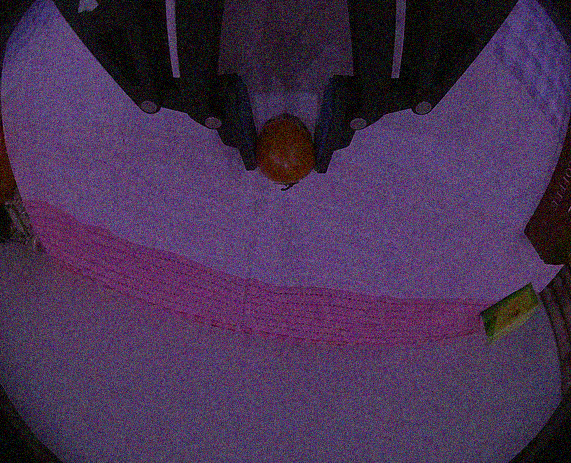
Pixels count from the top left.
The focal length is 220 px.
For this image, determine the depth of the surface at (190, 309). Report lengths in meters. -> Roughly 0.266m.
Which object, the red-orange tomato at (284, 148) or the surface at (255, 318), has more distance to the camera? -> The surface at (255, 318).
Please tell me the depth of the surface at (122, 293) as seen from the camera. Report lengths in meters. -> Roughly 0.277m.
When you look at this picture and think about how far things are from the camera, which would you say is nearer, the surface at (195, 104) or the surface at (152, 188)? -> The surface at (195, 104).
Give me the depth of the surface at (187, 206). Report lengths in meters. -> Roughly 0.154m.
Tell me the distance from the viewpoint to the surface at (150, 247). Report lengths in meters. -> Roughly 0.194m.
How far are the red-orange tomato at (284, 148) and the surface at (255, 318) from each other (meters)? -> Roughly 0.230m.
